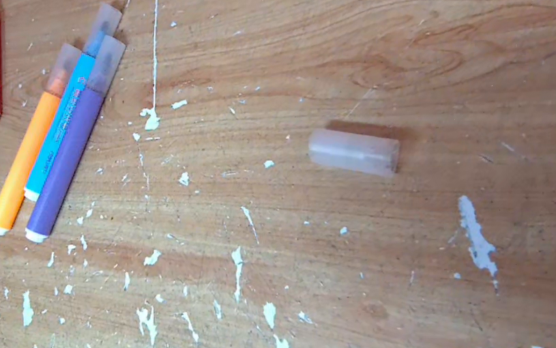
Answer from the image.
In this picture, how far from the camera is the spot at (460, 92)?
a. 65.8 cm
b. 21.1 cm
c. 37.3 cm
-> b
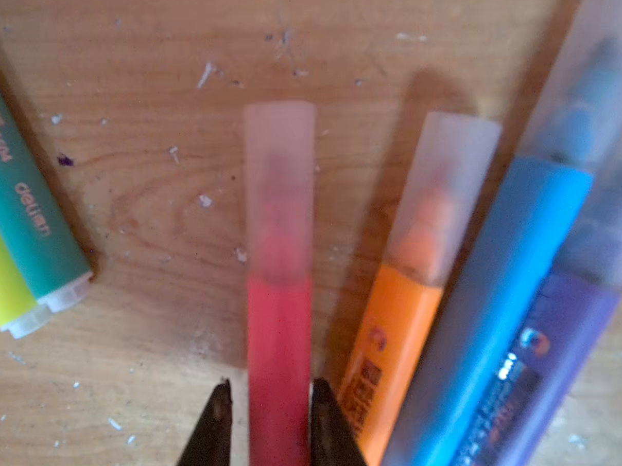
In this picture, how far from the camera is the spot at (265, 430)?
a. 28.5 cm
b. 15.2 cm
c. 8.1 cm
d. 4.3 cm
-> c
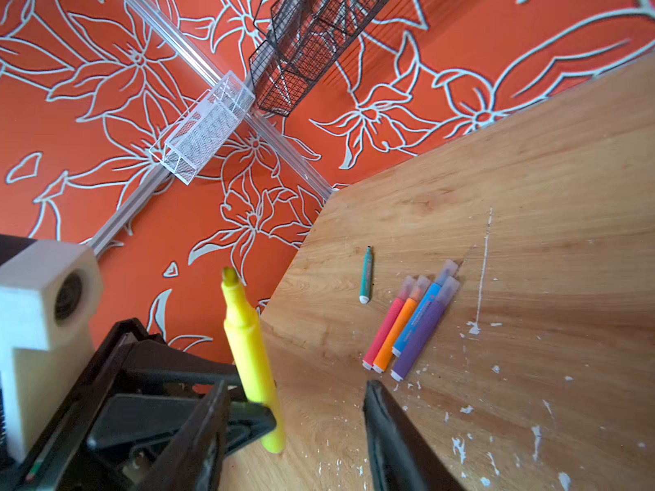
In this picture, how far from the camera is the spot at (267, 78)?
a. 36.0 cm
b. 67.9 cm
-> b
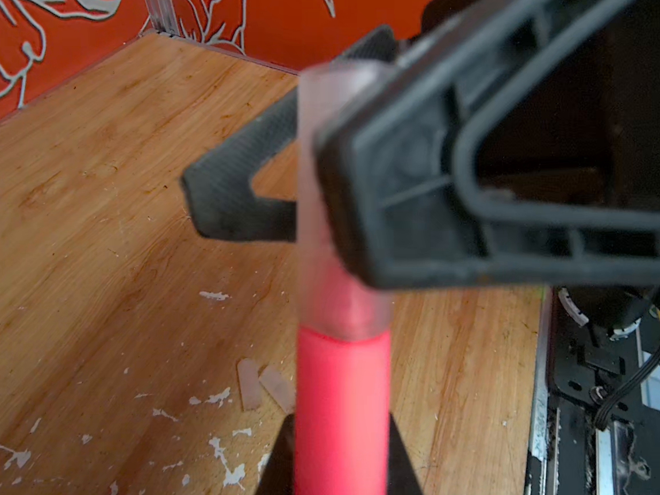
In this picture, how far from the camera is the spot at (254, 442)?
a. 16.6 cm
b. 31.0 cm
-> b
